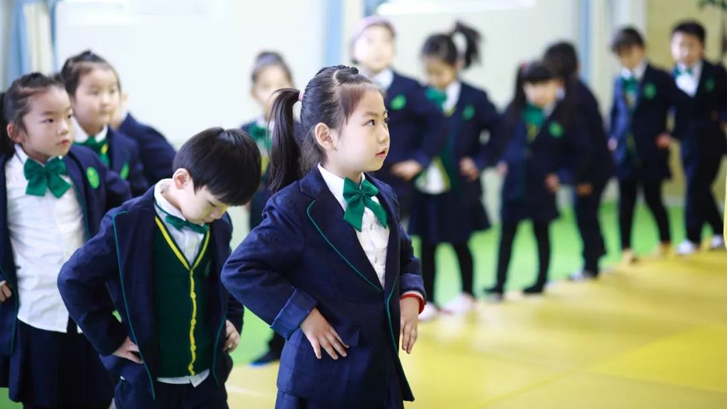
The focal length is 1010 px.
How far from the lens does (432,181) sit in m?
5.30

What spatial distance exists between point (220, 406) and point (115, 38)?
3.63 metres

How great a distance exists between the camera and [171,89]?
6.30 metres

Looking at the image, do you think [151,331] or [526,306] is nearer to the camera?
[151,331]

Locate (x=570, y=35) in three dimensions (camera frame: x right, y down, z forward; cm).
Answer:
(208, -169, 1015)

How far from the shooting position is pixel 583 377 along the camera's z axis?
13.7 ft

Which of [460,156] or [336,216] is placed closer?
[336,216]

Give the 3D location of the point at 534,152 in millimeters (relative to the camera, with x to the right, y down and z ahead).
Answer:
(991, -302, 5855)

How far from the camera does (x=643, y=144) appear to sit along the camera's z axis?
6.84 m

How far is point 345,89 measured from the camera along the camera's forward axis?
245cm

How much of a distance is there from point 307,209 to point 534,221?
3.65 m

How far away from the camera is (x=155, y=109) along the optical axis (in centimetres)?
621

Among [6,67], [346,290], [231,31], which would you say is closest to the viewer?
[346,290]

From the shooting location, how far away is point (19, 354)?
322 cm

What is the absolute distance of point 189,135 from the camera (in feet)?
21.0

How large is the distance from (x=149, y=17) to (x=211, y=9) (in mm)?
503

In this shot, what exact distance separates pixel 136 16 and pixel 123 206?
365 cm

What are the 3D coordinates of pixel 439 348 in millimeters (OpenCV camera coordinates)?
(352, 671, 4703)

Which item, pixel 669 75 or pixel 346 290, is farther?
pixel 669 75

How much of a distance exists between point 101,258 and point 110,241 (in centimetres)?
5

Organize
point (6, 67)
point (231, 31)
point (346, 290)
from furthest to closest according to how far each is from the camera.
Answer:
point (231, 31) → point (6, 67) → point (346, 290)

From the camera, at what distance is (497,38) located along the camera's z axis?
920cm

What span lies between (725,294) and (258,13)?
345cm
